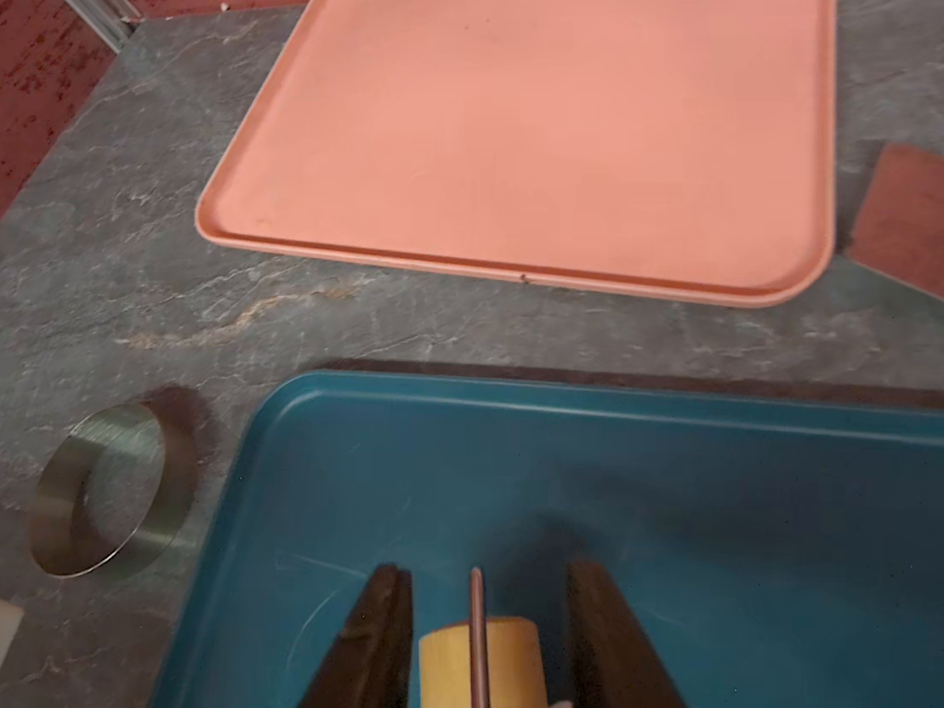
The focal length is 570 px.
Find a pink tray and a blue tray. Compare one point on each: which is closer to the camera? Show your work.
Pink tray: pixel (552, 105), depth ≈ 35.4 cm
Blue tray: pixel (937, 602), depth ≈ 19.1 cm
Compare the depths: 19.1 < 35.4
Closer: blue tray
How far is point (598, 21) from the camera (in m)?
0.376
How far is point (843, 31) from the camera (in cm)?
31.8
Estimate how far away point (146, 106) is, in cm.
50.5
